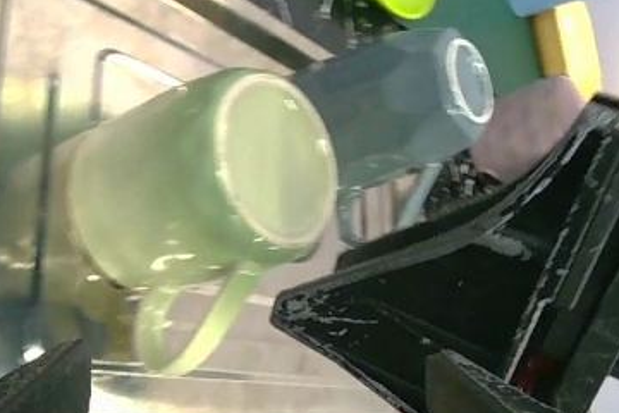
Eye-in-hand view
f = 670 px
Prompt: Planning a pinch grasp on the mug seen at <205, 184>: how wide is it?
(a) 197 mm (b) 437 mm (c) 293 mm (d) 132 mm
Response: d

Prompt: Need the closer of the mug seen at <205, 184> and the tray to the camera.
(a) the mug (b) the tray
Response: a

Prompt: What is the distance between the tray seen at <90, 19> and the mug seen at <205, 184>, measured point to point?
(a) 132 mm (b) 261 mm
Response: a

